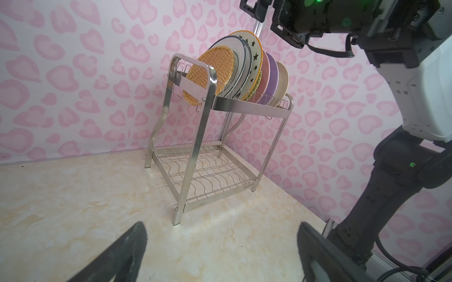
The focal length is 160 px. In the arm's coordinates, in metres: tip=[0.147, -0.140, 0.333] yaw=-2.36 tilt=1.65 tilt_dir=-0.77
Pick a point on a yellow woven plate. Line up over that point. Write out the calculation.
Yellow woven plate: at (217, 57)
Going straight down, the gripper lands: below the picture
Error right in the picture ≈ -0.044 m
Error up in the picture ≈ 0.417 m
Picture right, in the arm's axes = (cos(yaw), sin(yaw)) = (cos(-2.36), sin(-2.36)) = (-0.710, -0.704)
Picture up, in the arm's axes = (-sin(yaw), cos(yaw)) = (0.704, -0.710)
Move = error right × picture right + error up × picture up = -0.044 × (-0.710, -0.704) + 0.417 × (0.704, -0.710) = (0.325, -0.265) m
Goal = tip + move = (0.147, -0.140) + (0.325, -0.265) = (0.472, -0.405) m
Length of the move = √(0.325² + (-0.265)²) = 0.419 m
Lined up before the move (within 0.02 m)? 0.419 ≥ 0.02, so no
